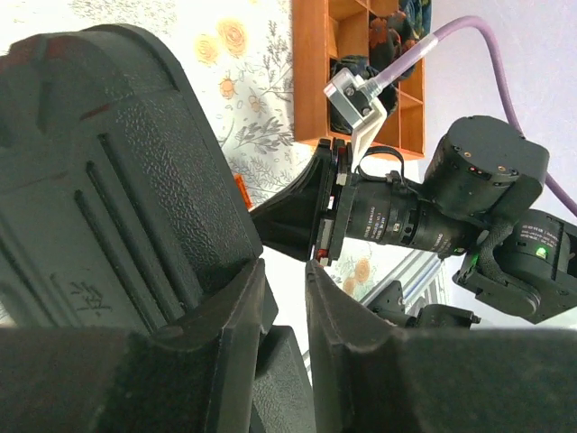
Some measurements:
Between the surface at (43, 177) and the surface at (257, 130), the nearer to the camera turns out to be the surface at (43, 177).
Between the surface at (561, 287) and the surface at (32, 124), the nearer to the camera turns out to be the surface at (32, 124).
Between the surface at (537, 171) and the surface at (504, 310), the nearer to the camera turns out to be the surface at (537, 171).
